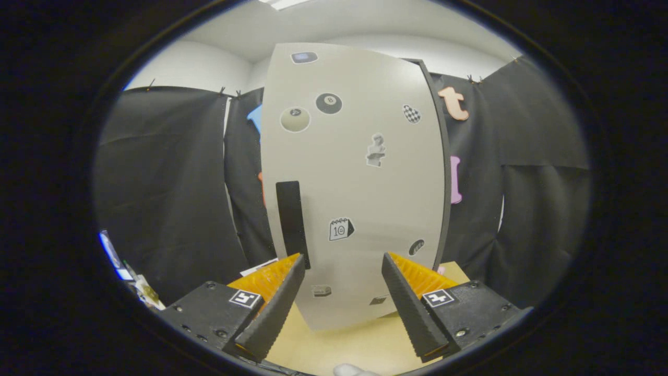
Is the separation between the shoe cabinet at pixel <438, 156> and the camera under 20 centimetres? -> no
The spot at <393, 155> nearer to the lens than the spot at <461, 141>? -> yes
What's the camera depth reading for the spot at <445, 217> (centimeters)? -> 35.0 centimetres
